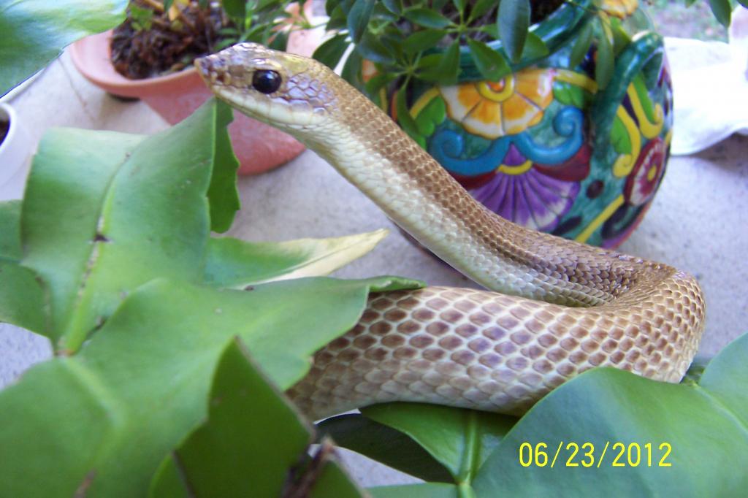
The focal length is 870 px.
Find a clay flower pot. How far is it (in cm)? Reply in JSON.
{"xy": [191, 96], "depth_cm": 58.7}
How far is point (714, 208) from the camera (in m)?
0.626
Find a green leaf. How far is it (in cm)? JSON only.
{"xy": [116, 216], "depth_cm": 26.6}
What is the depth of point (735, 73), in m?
0.694
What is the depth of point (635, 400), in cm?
26.2
